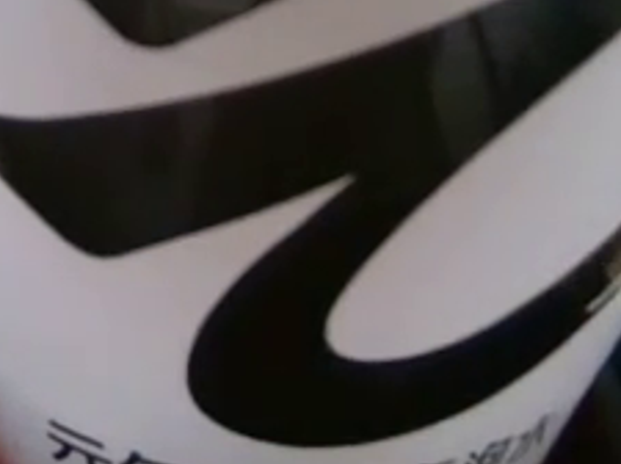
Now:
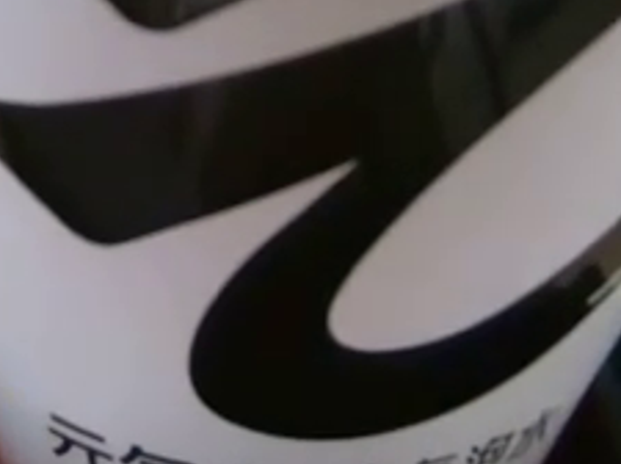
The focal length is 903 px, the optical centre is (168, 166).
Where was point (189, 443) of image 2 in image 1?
moved
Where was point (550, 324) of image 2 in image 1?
on the gripper
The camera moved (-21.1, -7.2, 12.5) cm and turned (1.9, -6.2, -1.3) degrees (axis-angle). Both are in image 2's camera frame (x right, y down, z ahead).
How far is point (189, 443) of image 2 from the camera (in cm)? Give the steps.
Match in image 1: it moved, so can't triangulate
Estimated depth ≈ 6.7 cm
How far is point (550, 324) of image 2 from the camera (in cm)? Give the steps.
Match in image 1: it moves with the camera, so can't triangulate
Estimated depth ≈ 6.2 cm
